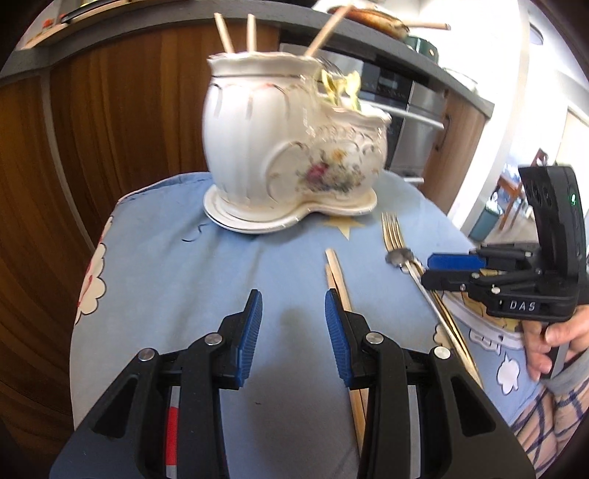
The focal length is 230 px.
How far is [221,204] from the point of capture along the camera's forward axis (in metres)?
0.194

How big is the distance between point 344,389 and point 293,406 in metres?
0.032

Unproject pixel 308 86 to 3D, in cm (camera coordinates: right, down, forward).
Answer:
(1.2, -10.6, 12.8)

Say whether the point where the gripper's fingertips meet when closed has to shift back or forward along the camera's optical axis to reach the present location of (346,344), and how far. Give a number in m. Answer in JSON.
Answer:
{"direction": "back", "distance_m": 0.052}

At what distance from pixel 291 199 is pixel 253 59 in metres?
0.114

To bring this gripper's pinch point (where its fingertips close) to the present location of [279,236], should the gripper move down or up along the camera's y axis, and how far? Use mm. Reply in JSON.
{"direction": "up", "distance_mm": 40}

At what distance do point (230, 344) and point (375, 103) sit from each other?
1.781 feet

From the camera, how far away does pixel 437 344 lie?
5.30 inches

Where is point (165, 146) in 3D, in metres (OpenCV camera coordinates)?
(-0.243, -0.182, 0.359)

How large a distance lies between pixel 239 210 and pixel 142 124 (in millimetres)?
323

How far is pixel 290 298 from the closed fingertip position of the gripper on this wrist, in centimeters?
2.7

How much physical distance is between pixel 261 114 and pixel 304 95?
0.110ft

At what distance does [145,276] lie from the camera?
0.144 metres

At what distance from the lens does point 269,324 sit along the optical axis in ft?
0.458

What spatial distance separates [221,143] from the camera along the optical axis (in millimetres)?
139

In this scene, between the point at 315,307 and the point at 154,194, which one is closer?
the point at 315,307

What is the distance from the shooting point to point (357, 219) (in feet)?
0.800

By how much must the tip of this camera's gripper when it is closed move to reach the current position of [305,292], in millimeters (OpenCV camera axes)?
(10, 2, 32)

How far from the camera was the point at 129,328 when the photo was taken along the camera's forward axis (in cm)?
11.4

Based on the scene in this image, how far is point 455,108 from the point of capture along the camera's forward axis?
1.792 ft

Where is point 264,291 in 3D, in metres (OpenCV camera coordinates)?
(-0.020, 0.036, 0.158)

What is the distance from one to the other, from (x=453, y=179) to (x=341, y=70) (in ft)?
2.675

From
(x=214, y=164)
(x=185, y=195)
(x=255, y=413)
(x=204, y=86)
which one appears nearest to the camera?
(x=255, y=413)

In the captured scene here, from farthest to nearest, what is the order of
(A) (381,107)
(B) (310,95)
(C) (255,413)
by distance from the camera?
(A) (381,107) > (B) (310,95) > (C) (255,413)

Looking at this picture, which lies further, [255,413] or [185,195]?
[185,195]

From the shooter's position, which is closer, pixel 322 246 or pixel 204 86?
pixel 322 246

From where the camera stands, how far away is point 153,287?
140 mm
